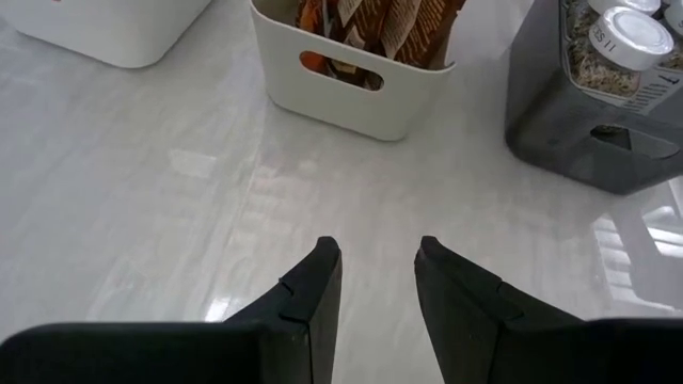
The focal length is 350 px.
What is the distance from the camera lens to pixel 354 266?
0.231 m

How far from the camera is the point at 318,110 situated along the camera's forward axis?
270 millimetres

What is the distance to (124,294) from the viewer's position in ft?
0.659

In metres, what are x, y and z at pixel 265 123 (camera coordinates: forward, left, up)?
(0.273, 0.063, 0.057)

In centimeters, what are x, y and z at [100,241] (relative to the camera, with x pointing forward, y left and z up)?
(21.3, 15.2, -2.9)

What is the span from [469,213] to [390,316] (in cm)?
10.1

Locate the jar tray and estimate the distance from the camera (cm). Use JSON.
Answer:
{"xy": [598, 107], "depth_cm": 22.5}

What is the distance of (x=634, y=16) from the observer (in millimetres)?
217

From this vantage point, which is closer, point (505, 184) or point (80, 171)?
point (80, 171)

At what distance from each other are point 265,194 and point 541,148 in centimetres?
22.0

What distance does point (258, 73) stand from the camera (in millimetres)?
296

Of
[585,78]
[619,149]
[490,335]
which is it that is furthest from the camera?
[619,149]

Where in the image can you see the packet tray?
(352, 74)

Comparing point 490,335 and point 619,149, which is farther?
point 619,149

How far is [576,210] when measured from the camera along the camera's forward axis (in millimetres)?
280

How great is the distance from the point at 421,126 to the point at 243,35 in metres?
0.181

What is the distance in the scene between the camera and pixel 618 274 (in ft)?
0.847

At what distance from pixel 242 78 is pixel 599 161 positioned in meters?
0.295

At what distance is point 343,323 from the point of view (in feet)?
0.697
